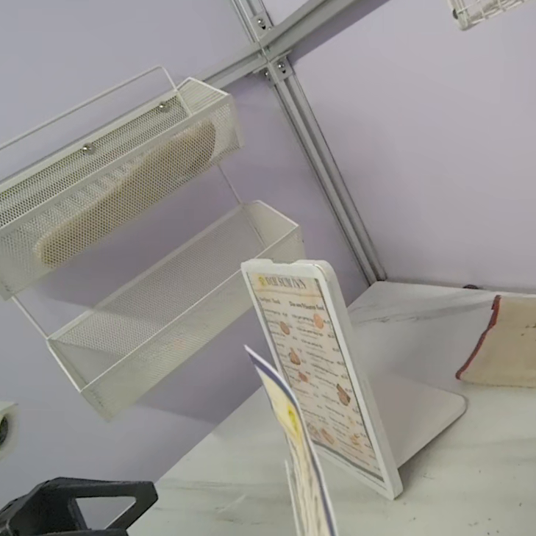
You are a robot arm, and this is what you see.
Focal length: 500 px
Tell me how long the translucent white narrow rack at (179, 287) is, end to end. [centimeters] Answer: I'd say 34.6 cm.
